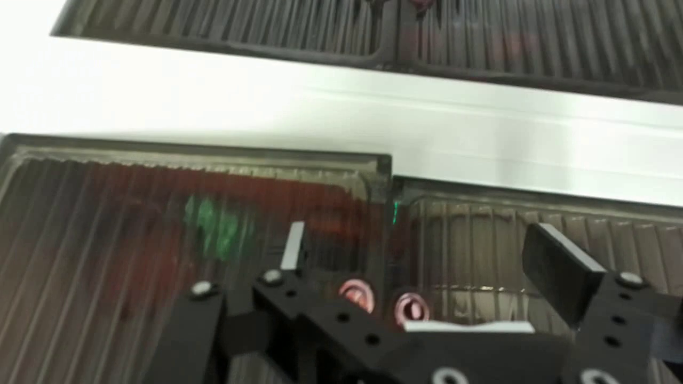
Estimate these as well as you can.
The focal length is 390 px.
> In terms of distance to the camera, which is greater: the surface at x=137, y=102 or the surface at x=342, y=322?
The surface at x=137, y=102
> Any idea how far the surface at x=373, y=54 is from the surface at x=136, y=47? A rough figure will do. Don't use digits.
One hundred thirty-five millimetres
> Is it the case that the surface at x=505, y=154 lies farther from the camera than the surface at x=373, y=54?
No
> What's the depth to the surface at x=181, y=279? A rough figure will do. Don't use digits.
Three hundred four millimetres
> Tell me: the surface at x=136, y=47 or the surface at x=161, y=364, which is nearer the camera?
The surface at x=161, y=364
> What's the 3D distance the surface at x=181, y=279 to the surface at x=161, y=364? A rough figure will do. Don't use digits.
Two hundred forty-one millimetres
